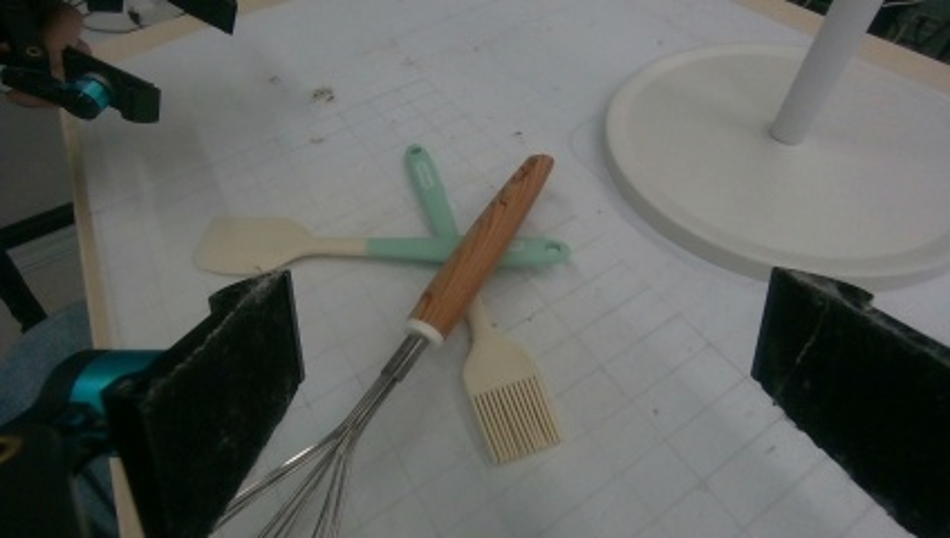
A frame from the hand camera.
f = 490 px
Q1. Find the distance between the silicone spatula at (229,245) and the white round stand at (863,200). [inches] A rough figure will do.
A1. around 13 in

